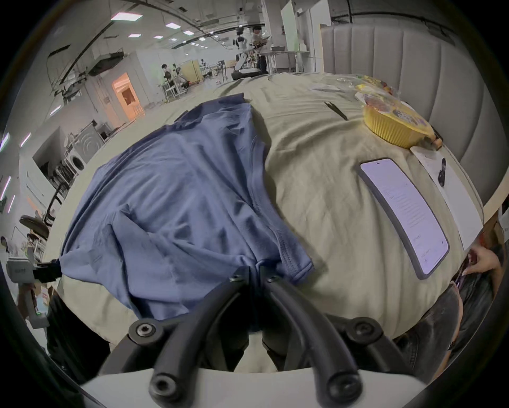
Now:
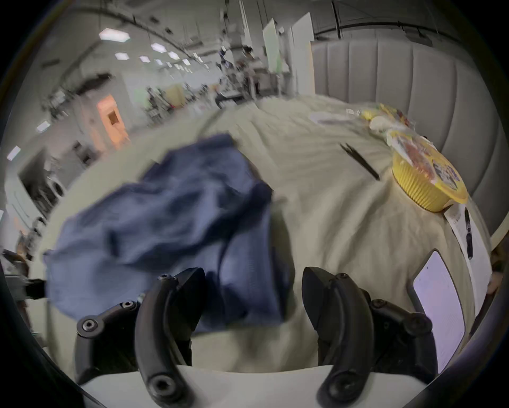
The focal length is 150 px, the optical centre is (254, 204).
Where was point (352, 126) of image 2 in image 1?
[342, 93]
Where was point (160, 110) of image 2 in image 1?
[176, 86]
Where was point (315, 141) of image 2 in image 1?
[305, 100]
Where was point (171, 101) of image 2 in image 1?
[187, 77]
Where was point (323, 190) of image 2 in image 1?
[299, 120]
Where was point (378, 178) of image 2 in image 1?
[347, 120]
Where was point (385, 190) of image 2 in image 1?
[348, 124]
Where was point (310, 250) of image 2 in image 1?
[282, 140]
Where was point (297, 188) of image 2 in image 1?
[282, 119]
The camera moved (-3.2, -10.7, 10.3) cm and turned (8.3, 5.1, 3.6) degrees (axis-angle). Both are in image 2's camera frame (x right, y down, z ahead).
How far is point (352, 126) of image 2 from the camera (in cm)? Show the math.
Same point in image 1: (342, 93)
Lens distortion: too large to triangulate
Depth by eye ≈ 30.0 cm
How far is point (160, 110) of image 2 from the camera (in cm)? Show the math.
Same point in image 1: (176, 86)
Lens distortion: too large to triangulate
Depth by eye ≈ 406.5 cm
